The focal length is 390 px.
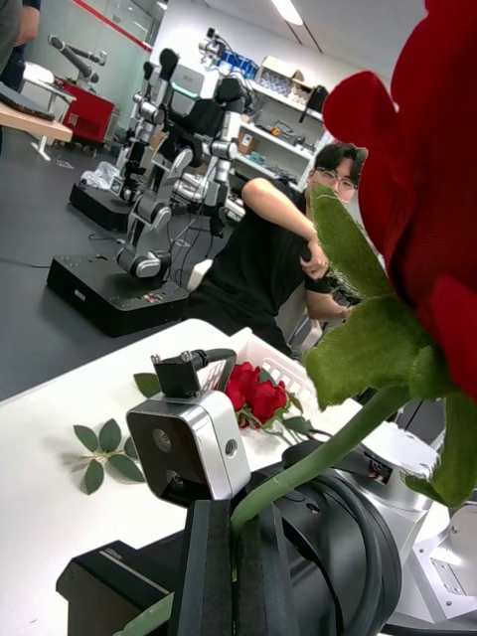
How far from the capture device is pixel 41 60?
4714 mm

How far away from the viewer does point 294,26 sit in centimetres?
528.1

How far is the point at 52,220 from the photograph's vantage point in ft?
10.511

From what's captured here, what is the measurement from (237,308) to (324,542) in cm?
134.4

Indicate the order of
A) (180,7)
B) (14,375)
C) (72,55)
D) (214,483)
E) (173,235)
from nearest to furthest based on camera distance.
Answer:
(214,483) < (14,375) < (173,235) < (72,55) < (180,7)

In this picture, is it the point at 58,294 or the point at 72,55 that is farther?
the point at 72,55

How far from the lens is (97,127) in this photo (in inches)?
206.72

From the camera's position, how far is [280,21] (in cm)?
534.8

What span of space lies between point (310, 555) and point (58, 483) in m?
0.415

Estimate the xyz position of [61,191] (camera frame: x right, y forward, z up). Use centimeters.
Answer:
(-177.7, 392.8, 129.1)

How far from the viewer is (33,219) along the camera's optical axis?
305.9 cm

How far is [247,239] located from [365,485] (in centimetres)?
138.1

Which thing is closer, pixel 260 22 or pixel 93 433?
pixel 93 433

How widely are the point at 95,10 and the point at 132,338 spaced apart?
4898 millimetres

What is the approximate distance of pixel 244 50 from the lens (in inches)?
232.24

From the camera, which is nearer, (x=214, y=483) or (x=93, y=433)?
(x=214, y=483)

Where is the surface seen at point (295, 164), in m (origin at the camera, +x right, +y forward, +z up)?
(0.872, 5.725, 2.270)

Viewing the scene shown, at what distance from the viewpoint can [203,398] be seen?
151mm

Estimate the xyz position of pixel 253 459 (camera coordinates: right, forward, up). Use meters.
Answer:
(0.030, 0.672, -0.245)

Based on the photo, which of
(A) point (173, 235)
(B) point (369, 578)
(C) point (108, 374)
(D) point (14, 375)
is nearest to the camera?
(B) point (369, 578)

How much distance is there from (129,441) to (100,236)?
3.109m

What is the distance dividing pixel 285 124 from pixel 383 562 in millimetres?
6278

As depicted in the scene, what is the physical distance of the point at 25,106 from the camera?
2.207 feet
